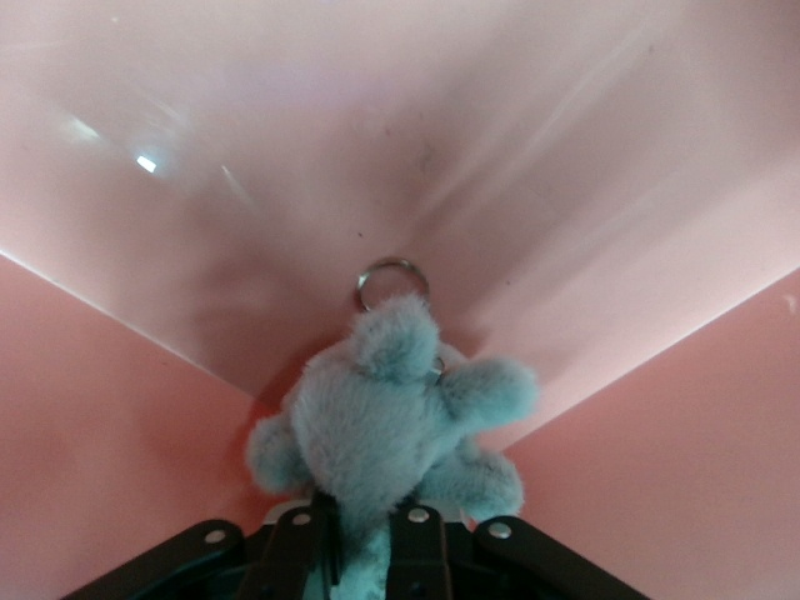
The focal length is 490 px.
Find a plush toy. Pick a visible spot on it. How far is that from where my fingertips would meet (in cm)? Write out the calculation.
Where the fingertips would meet: pixel (370, 478), depth ≈ 16.4 cm
Plush toy: pixel (376, 428), depth ≈ 13.1 cm
Forward = object depth - fingertip depth = 13.1 - 16.4 = -3.3 cm
Right of the fingertips ≈ 0.4 cm
Down from the fingertips ≈ -2.6 cm
Total distance = √(forward² + right² + down²) = √((-3.3)² + 0.4² + (-2.6)²) = 4.2 cm
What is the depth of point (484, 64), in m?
0.129
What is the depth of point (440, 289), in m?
0.171
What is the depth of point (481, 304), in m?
0.176
